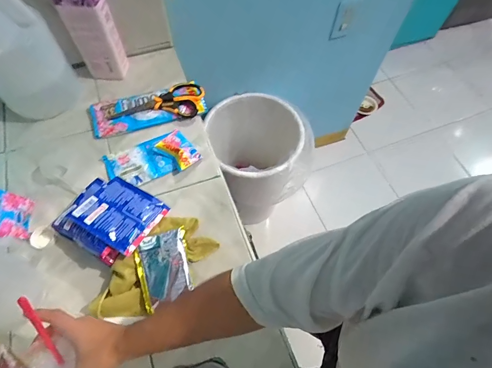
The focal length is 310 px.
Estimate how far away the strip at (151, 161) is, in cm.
61.3
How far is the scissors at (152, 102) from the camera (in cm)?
67.5
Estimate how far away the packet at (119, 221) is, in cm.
53.6
